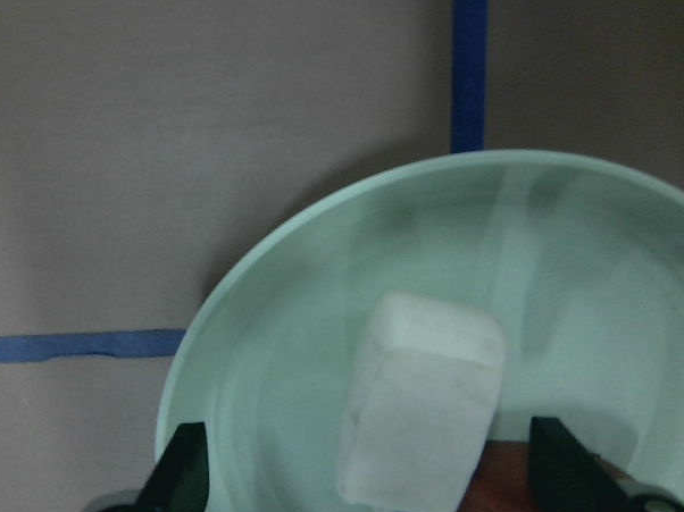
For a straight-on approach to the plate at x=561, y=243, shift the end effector 6.3 cm to the right and 5.7 cm up.
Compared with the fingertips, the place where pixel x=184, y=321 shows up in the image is higher.
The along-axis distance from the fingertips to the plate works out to 1.3 cm.
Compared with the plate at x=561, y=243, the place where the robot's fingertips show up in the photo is lower.
